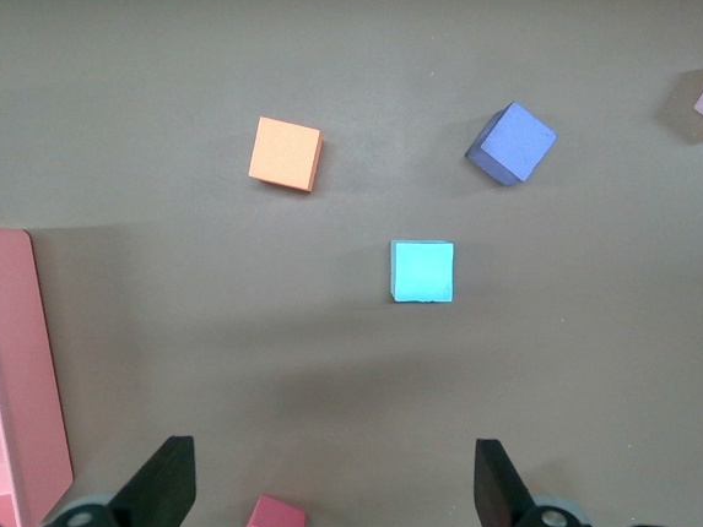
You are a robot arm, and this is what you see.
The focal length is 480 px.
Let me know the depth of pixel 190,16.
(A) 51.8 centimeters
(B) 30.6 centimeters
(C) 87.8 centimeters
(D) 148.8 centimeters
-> (A) 51.8 centimeters
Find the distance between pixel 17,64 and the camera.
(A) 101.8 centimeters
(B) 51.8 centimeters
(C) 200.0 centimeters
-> (B) 51.8 centimeters
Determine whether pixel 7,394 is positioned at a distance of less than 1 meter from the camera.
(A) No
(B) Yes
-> (B) Yes
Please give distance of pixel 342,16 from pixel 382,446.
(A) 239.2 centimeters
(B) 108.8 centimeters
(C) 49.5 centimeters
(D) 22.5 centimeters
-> (C) 49.5 centimeters
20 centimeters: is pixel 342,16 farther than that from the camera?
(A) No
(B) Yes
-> (B) Yes
